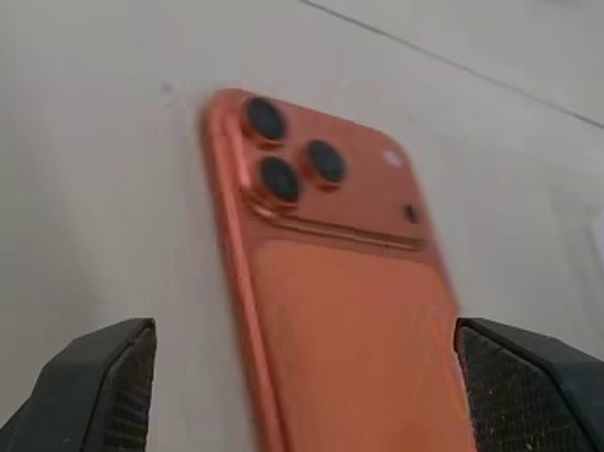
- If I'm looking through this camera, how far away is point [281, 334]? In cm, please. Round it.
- It's 16 cm away.
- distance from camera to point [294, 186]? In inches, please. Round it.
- Depth: 7 in.
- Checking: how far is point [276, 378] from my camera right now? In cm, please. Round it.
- 15 cm from the camera.
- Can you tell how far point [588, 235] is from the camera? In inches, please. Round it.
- I'd estimate 12 in.
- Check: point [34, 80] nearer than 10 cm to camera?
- no
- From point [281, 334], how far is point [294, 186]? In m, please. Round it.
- I'd say 0.04 m.
